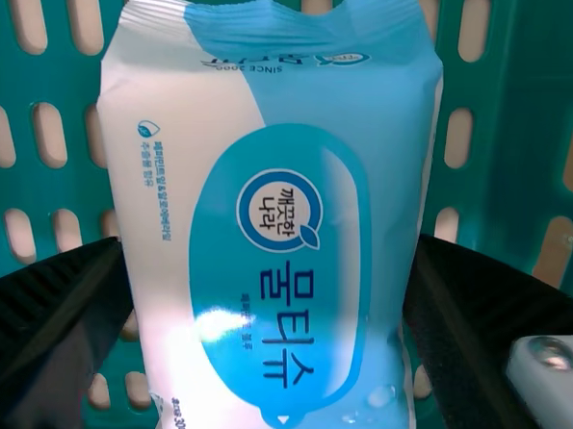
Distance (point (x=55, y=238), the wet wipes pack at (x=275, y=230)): 104 mm
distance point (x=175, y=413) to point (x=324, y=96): 90 mm
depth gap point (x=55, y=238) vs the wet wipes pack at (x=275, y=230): 58 mm
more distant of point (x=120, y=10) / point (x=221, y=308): Point (x=120, y=10)
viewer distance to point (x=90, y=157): 135 mm
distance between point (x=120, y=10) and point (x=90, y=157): 51 mm
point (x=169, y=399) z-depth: 101 mm
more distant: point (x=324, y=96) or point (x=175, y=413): Point (x=175, y=413)
